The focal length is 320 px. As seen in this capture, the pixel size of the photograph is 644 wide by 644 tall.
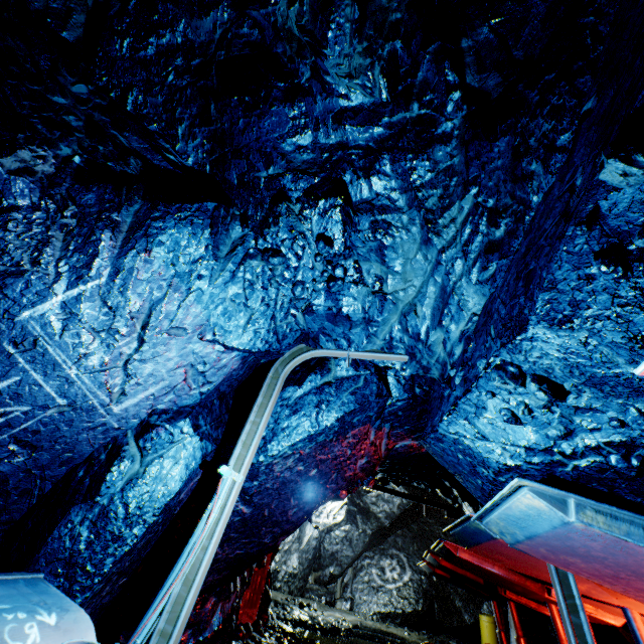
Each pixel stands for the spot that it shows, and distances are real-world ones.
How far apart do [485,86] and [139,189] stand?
2.95 metres

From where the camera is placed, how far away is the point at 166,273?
3072mm

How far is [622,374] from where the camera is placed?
1.67 m

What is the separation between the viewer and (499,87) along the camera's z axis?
245cm

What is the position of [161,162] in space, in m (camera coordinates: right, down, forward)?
(-1.48, -1.47, 2.97)

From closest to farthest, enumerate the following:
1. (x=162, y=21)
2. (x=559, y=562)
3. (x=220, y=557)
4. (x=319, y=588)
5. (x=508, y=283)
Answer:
(x=508, y=283)
(x=162, y=21)
(x=559, y=562)
(x=220, y=557)
(x=319, y=588)

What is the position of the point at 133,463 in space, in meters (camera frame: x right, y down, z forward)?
(-1.92, 1.44, 3.29)

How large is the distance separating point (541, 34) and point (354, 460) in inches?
185

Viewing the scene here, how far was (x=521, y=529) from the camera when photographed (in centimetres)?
302

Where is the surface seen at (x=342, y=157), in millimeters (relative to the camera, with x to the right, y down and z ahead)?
(191, -1526, 2986)

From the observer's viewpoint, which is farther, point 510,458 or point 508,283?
point 510,458

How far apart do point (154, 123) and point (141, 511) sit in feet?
12.2

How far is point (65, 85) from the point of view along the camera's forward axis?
2561mm

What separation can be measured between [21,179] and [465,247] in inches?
137

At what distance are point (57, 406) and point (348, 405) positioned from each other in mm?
2981

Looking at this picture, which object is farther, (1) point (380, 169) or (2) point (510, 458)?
(1) point (380, 169)

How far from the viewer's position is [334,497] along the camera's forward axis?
15.7ft

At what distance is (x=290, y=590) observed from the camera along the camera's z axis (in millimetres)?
14328

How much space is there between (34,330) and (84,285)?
50 centimetres

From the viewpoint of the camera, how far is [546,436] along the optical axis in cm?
235

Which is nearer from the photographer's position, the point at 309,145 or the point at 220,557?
the point at 309,145

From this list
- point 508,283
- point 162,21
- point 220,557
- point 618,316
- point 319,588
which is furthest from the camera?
point 319,588

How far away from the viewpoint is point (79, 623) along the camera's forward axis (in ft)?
7.57
